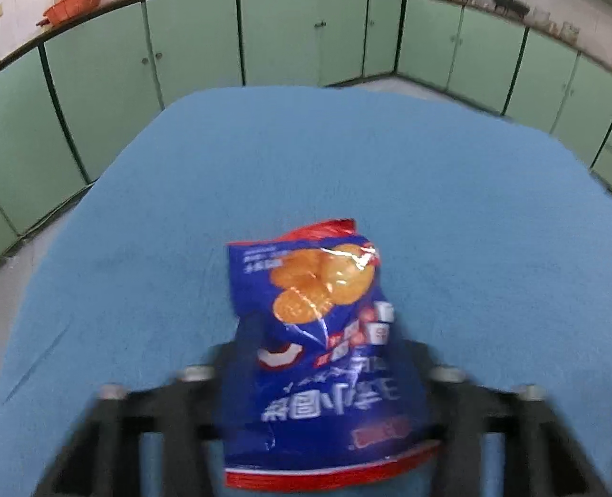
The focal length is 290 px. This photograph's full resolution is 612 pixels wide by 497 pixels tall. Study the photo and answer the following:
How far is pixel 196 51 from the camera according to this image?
1012 mm

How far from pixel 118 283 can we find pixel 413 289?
0.187m

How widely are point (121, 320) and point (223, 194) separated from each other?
4.72 inches

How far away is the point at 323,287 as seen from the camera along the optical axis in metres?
0.118

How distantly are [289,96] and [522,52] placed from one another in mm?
1882

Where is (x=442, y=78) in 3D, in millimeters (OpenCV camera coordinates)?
(978, -1261, 1713)

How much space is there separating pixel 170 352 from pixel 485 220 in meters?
0.230

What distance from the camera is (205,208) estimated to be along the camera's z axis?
8.25 inches

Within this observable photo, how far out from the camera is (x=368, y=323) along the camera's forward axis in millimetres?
108

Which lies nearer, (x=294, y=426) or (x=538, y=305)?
(x=294, y=426)

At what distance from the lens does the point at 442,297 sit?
0.503 ft

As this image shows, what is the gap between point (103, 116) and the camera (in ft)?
2.947

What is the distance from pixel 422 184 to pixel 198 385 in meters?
0.214

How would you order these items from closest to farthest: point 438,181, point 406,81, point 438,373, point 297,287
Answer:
point 438,373
point 297,287
point 438,181
point 406,81

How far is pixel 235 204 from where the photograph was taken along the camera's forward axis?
0.210 metres

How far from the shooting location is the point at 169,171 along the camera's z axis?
0.799 ft

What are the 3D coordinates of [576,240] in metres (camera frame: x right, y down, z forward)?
(0.238, -0.008, 0.176)

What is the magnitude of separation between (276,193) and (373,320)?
0.136 m

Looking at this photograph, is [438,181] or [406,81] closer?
[438,181]

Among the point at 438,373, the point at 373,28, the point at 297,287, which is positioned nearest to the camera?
the point at 438,373

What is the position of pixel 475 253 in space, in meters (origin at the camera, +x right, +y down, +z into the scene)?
(0.113, 0.003, 0.173)

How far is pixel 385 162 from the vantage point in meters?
0.239

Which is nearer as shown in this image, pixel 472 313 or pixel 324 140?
pixel 472 313
